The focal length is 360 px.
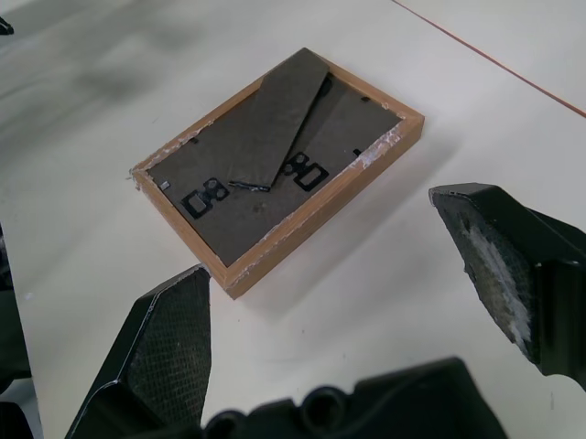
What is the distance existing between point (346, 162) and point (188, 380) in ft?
0.547

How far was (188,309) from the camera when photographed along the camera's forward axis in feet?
0.291

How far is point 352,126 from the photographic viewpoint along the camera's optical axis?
0.231 m

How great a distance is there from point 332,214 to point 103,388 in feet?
0.559

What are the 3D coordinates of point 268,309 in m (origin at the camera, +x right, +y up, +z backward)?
(-0.011, -0.051, -0.203)

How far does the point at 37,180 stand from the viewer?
287mm

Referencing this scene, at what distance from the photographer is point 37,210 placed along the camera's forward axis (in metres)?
0.272

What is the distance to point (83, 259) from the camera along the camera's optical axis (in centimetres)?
24.7

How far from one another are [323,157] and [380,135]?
1.52 inches

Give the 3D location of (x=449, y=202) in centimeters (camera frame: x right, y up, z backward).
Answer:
(4.0, 0.4, -9.0)

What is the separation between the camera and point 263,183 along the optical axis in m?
0.215

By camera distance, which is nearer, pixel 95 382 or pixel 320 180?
pixel 95 382

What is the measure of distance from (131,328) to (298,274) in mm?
141

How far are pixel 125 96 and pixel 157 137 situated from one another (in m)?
0.064

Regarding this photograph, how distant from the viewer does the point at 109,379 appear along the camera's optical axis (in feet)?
0.207

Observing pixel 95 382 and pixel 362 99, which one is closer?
pixel 95 382

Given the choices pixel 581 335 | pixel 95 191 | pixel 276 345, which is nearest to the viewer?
pixel 581 335

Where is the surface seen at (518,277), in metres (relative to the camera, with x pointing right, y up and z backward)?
(0.043, -0.011, -0.067)

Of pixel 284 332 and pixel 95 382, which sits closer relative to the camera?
pixel 95 382

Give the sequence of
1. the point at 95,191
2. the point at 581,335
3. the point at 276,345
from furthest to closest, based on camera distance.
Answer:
the point at 95,191 → the point at 276,345 → the point at 581,335

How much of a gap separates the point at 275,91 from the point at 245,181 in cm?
7.7

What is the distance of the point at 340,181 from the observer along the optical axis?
0.213 m

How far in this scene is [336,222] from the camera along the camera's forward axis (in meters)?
0.219
